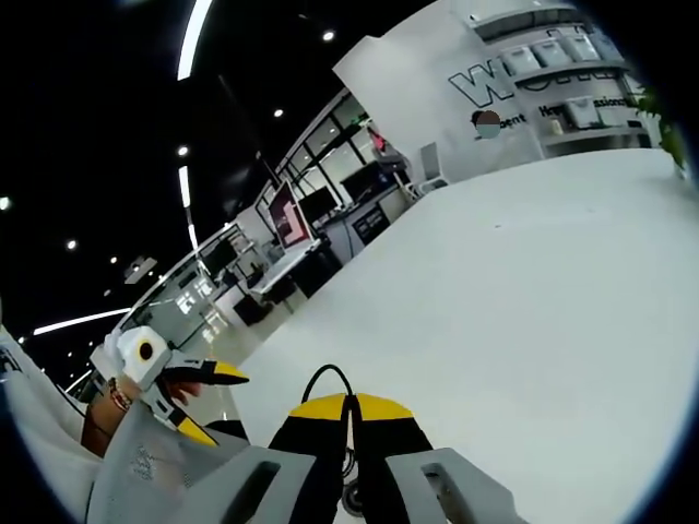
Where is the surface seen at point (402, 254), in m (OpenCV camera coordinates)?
(0.129, -0.063, 0.574)

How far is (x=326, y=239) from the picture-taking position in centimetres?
85.3

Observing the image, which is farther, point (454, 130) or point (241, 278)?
point (241, 278)

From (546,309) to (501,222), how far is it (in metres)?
0.296

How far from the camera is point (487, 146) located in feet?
4.746

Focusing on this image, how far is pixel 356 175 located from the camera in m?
3.187

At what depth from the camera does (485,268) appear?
13.05 inches

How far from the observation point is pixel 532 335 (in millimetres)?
185

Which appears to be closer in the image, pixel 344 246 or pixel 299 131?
pixel 344 246

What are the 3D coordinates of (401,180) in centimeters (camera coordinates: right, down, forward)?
(55.4, -110.1, 235.7)

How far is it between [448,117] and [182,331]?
6017 millimetres

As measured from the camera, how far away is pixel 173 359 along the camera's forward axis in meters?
0.234

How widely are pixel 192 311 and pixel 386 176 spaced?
4.842 m

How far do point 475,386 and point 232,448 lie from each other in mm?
343

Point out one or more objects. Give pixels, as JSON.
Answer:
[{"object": "held ring", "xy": [314, 380]}]

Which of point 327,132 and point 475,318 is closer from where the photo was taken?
point 475,318

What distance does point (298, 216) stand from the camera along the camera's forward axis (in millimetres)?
742

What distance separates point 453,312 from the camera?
0.968ft
